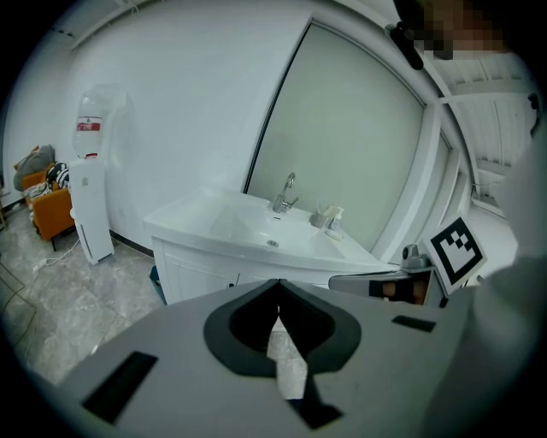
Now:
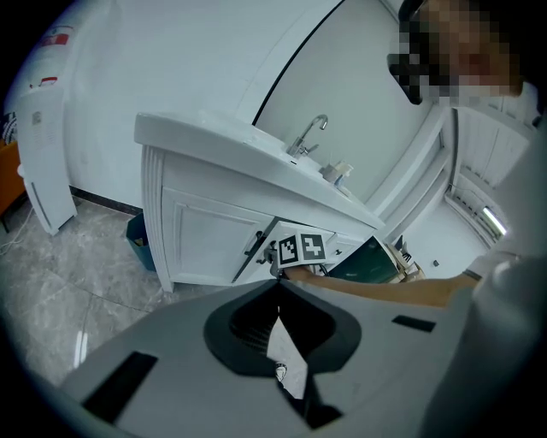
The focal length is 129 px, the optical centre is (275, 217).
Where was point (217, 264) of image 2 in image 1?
hidden
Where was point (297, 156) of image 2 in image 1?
[283, 211]
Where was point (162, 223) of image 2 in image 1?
[168, 274]
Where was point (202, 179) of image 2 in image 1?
[184, 251]
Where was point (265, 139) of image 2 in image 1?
[251, 203]
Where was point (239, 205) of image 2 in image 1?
[210, 266]
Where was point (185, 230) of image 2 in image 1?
[182, 279]
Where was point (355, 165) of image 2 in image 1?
[354, 202]
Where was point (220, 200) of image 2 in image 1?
[198, 263]
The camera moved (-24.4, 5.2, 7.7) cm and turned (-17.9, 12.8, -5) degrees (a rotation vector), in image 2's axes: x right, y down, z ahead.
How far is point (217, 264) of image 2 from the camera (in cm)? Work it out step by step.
Match in image 1: hidden, so can't triangulate
Depth ≈ 45.8 cm
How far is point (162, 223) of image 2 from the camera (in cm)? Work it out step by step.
Match in image 1: (168, 274)
Lens distortion: too large to triangulate
Depth ≈ 27.4 cm
